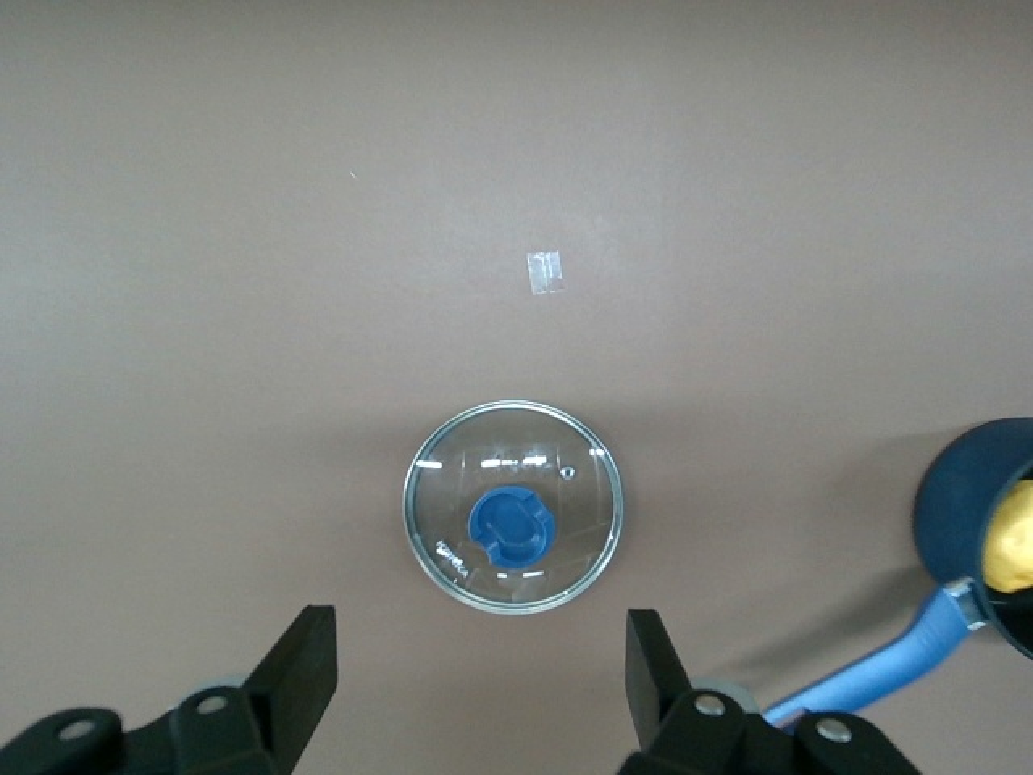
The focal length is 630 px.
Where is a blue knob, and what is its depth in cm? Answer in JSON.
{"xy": [510, 520], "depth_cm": 44.0}
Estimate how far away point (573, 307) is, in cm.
47.3
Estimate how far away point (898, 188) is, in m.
0.459
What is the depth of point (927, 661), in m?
0.406
